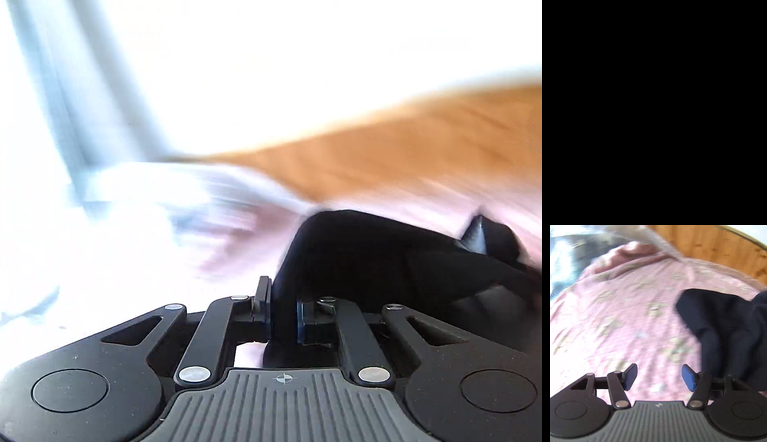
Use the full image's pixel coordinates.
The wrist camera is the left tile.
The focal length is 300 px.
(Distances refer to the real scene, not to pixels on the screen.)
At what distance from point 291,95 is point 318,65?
10.3 centimetres

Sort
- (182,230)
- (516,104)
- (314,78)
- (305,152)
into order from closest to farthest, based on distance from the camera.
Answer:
(516,104) → (314,78) → (305,152) → (182,230)

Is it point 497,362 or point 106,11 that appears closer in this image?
point 497,362

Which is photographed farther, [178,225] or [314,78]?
[178,225]

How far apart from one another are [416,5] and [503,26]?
0.130 meters

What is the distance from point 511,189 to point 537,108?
14.8 centimetres

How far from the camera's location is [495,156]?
38.3 centimetres

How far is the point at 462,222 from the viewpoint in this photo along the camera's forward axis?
450 mm

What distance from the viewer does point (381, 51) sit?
0.413 meters

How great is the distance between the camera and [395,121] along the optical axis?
478mm

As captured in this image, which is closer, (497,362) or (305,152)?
(497,362)

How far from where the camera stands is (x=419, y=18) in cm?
33.4

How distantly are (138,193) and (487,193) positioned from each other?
969 millimetres

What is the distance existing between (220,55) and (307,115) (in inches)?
10.53

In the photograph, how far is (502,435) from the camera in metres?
0.033

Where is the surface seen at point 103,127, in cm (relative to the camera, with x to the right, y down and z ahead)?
(-63.4, -35.1, 100.0)

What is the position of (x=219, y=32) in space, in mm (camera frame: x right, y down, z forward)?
(-123, -426, 604)

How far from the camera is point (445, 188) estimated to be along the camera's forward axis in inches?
18.99

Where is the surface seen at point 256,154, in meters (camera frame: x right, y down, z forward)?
(-0.040, -0.173, 0.789)

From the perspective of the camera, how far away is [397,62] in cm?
40.9

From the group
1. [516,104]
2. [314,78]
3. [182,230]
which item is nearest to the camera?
[516,104]

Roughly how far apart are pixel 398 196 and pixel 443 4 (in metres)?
0.367

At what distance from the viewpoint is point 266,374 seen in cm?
5.9
